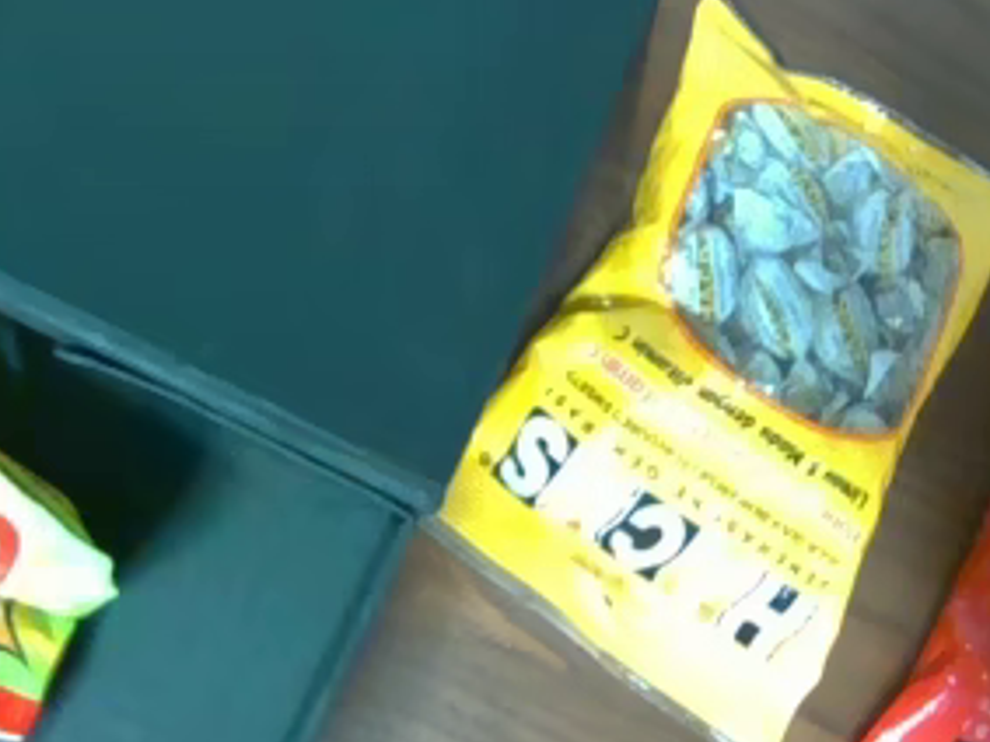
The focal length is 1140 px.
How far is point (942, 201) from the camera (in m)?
0.31
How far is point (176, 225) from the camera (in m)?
0.24
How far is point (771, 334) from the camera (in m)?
0.29
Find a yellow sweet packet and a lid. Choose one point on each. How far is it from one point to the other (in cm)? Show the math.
Yellow sweet packet: pixel (669, 481), depth ≈ 27.7 cm
Lid: pixel (166, 26), depth ≈ 26.7 cm
Gap across the image ≈ 16.2 cm
Depth gap = 27.7 − 26.7 = 1.0 cm
Distance = √(gap across the image² + depth gap²) = √(16.2² + 1.0²) = 16.2 cm
